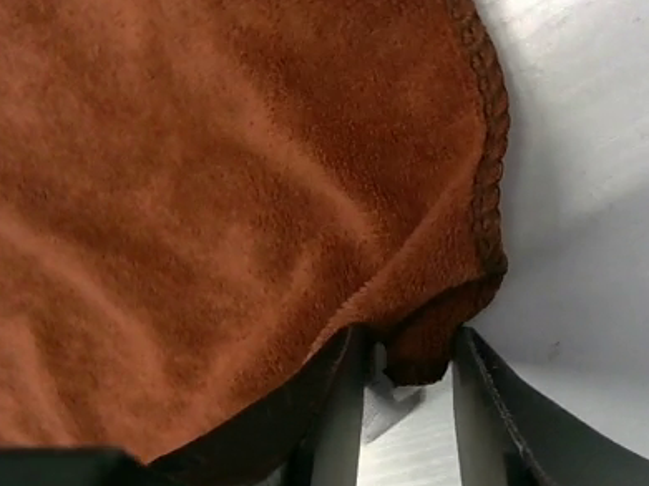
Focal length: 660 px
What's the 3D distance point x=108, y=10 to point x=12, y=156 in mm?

53

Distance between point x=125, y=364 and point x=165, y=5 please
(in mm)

101

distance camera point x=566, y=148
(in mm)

122

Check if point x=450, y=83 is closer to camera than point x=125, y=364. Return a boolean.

true

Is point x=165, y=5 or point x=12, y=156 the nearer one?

point x=165, y=5

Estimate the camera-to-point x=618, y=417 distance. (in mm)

137

